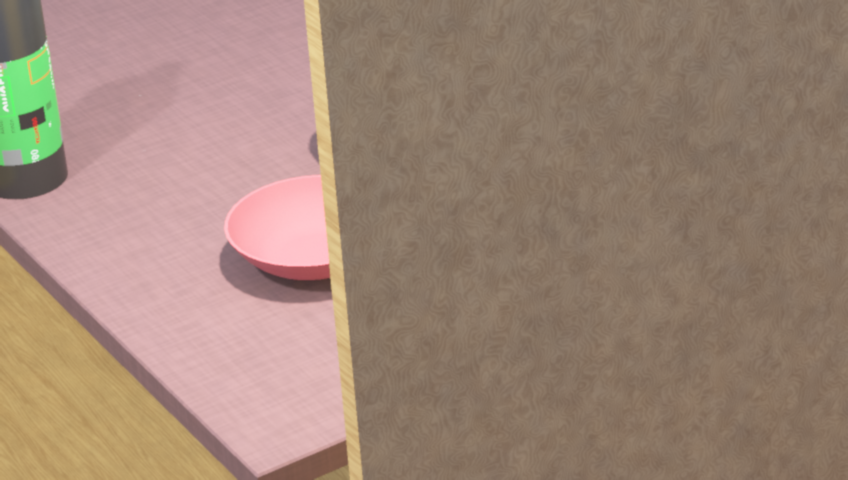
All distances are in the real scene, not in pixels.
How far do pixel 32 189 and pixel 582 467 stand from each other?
0.76 m

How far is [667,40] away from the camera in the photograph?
6.086 ft

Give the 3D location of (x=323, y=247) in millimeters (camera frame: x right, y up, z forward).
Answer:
(-97, -7, 2387)

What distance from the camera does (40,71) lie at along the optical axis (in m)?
2.46

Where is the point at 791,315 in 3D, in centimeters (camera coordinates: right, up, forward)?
(30.6, -6.3, 206.6)

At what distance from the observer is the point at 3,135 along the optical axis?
2471mm

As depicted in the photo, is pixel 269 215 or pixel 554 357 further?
pixel 269 215

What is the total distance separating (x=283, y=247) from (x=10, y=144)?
307 mm

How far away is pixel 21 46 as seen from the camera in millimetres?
2428

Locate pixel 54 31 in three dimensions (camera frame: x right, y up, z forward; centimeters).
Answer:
(-42.1, 23.8, 283.2)

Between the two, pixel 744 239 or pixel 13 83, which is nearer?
pixel 744 239

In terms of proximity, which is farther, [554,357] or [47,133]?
[47,133]

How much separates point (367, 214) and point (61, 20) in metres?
1.18

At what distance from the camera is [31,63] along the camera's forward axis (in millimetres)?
2444

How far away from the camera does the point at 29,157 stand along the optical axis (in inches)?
97.95

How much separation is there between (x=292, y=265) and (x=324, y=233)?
0.12 metres

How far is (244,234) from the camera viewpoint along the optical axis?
2381 mm

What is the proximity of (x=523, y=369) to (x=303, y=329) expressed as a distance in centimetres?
40.4

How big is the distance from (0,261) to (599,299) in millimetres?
2127

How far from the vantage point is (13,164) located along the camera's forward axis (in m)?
2.49

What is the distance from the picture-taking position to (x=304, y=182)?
2.43m
